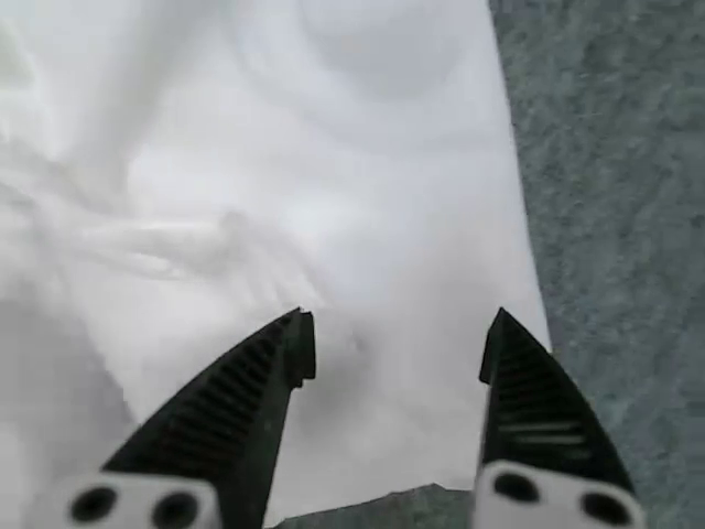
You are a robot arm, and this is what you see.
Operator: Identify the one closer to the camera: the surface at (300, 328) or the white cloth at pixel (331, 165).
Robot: the surface at (300, 328)
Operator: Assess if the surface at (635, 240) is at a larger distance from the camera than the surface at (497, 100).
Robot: yes
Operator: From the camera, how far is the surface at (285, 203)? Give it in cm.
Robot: 14.9 cm
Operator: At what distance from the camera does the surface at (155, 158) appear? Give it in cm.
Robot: 13.7 cm
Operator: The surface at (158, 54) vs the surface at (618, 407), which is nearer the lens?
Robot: the surface at (158, 54)
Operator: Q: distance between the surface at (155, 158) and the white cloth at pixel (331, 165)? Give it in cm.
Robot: 4.9 cm
